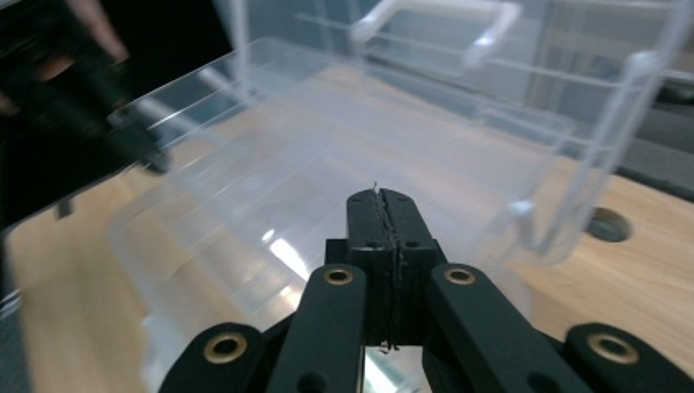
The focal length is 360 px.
the spot at (400,246) depth value:
8.2 centimeters
the spot at (333,292) camera depth:
6.8 centimeters
closer one (the spot at (637,135), the spot at (635,256)):
the spot at (635,256)
farther one between the spot at (22,41) and the spot at (599,300):
the spot at (599,300)
camera range to the spot at (193,85):
31.6 centimeters
